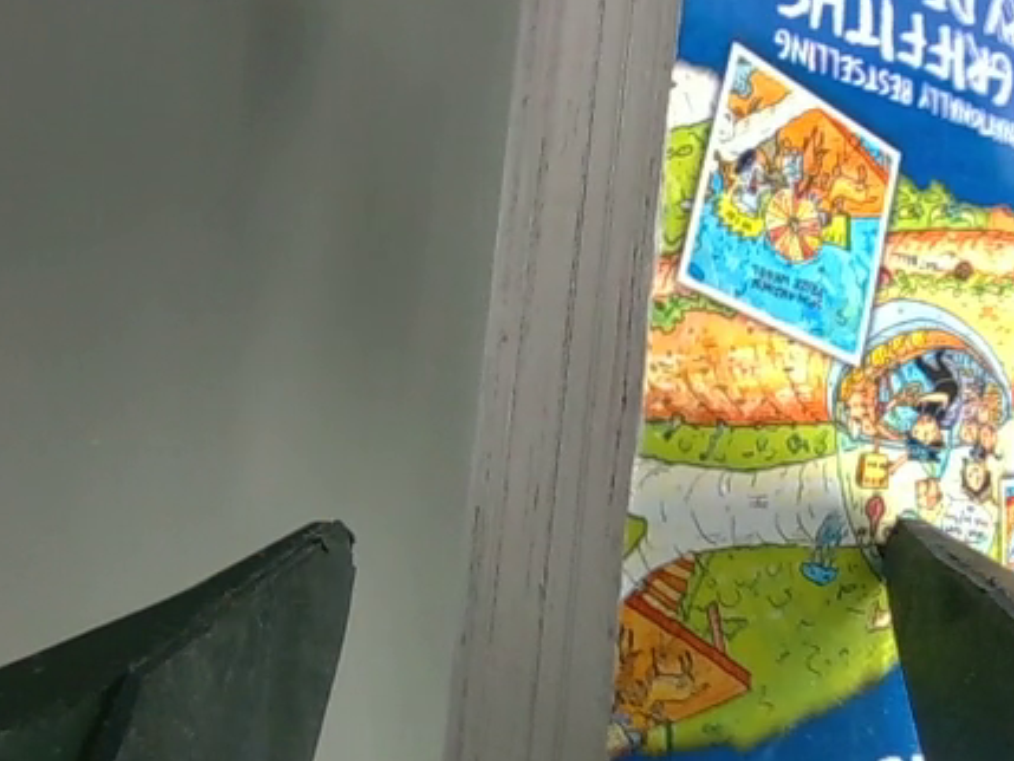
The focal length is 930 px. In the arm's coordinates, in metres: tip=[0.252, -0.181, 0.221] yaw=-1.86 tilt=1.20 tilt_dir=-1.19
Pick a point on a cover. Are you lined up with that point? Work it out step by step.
Cover: at (887, 95)
Spot straight below the gripper: (613, 540)
Error right in the image ≈ 0.036 m
Error up in the image ≈ 0.069 m
Image right, in the arm's axes = (cos(yaw), sin(yaw)) = (cos(-1.86), sin(-1.86)) = (-0.285, -0.958)
Image up, in the arm's axes = (-sin(yaw), cos(yaw)) = (0.958, -0.285)
Move = error right * image right + error up * image up = 0.036 * (-0.285, -0.958) + 0.069 * (0.958, -0.285) = (0.056, -0.054) m
Goal = tip + move = (0.252, -0.181) + (0.056, -0.054) = (0.308, -0.235) m
Distance to move = sqrt(0.056^2 + (-0.054)^2) = 0.078 m
Lined up (within 0.02 m)? 0.078 >= 0.02, so no
